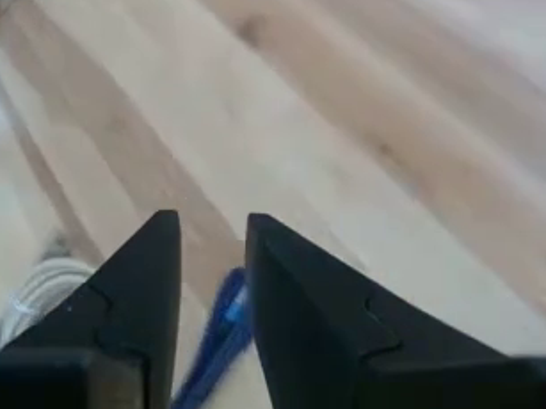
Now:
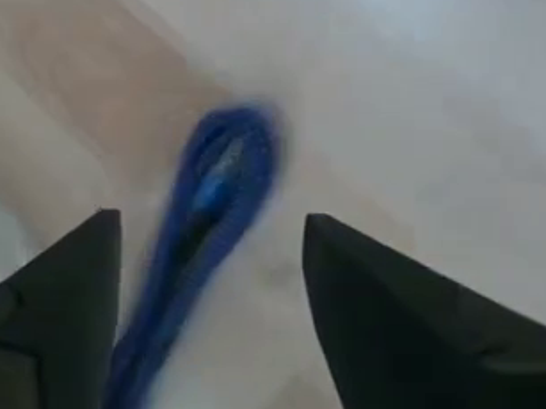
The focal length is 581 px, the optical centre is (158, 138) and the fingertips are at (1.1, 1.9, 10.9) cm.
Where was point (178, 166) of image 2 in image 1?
[221, 296]
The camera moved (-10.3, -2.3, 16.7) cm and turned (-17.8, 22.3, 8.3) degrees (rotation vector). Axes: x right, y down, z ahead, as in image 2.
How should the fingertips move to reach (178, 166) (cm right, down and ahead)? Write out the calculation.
In image 1: (221, 296)
Lens distortion: small
Without the rotation = (221, 296) rotated by (17.8, -22.3, -8.3) degrees = (0, 118)
Parallax in x = 0 - 178 = -178 px
Pixels from centre = 0 - 158 = -158 px
Depth = (focal length * move right - pixels from centre * move ahead) / parallax = (581 * (-10.3) - (-158) * 16.7) / (-178) = (-5984.3 - (-2638.6)) / (-178) = -3345.7 / (-178) = 18.8 cm
Right of the camera = (x - centre x) * depth / focal length = (178 - 158) * 18.8 / 581 = 0.6 cm
Down from the camera = (y - centre y) * depth / focal length = (166 - 138) * 18.8 / 581 = 0.9 cm
Offset = (right, down, depth) - fingertips = (0.6, 0.9, 18.8) - (1.1, 1.9, 10.9) = (-0.5, -1.0, 7.9) cm
Between the fingers? no
